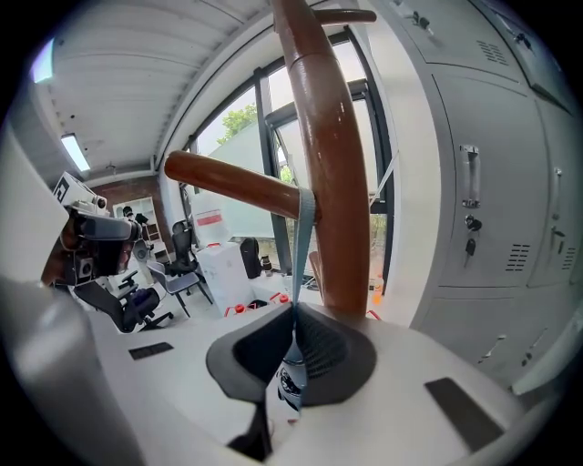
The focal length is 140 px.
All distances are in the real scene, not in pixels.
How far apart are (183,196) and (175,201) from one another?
0.230m

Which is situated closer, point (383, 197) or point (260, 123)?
point (383, 197)

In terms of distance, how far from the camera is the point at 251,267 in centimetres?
160.8

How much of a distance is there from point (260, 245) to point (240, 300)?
0.728 meters

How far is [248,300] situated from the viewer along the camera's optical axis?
1.407 meters

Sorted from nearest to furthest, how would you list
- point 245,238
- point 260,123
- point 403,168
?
point 403,168 < point 260,123 < point 245,238

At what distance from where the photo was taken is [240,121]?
1354 mm

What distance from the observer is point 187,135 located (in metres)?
1.823

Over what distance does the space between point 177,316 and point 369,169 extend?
290.3 centimetres

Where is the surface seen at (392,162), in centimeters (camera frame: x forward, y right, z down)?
(49.8, 44.7, -32.5)

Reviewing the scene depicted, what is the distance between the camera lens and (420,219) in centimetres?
34.8

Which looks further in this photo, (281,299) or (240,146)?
(240,146)

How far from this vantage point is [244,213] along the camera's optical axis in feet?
5.524

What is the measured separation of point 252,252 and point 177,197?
2.615 m

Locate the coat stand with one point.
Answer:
[327, 181]

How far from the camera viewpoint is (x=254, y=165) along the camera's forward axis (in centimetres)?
137.2

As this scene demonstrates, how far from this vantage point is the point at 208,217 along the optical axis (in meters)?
1.049

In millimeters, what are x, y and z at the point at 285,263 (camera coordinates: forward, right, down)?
(1455, -76, 310)

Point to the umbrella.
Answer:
(290,387)
